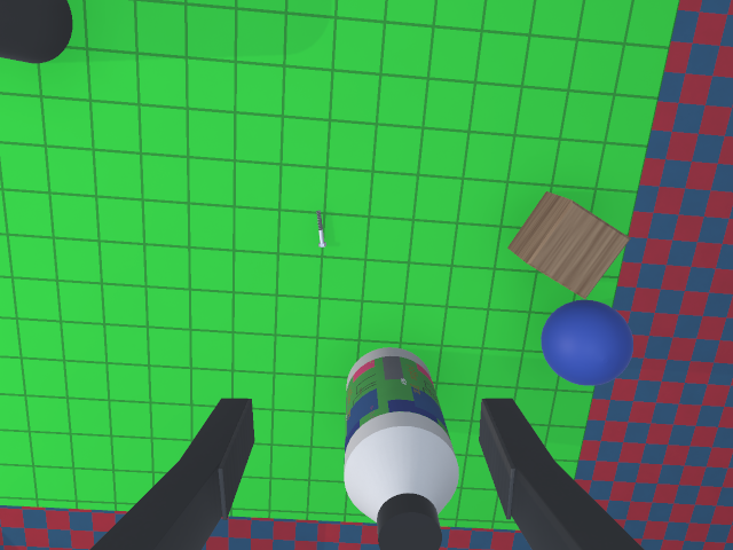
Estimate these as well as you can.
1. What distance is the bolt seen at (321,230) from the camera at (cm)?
34.9 cm.
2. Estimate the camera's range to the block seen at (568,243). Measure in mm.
313 mm.
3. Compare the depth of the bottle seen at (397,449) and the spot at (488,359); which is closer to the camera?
The bottle seen at (397,449).
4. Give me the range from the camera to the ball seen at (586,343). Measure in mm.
322 mm.
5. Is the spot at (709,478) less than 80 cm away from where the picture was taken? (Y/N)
N.
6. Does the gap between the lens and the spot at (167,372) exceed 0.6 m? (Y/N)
N.
